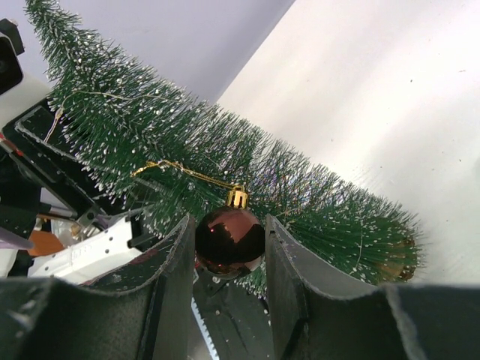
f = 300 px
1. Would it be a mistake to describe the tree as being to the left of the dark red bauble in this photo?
no
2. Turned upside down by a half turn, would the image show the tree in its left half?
no
